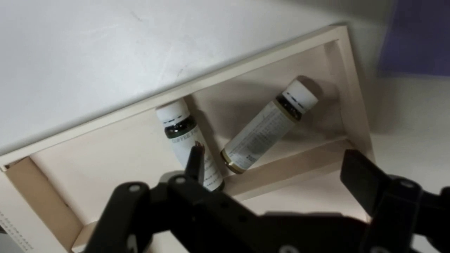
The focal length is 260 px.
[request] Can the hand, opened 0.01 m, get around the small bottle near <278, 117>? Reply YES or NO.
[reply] NO.
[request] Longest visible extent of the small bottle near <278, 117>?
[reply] 7.9 cm.
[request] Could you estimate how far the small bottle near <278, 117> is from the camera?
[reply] 17.5 cm.
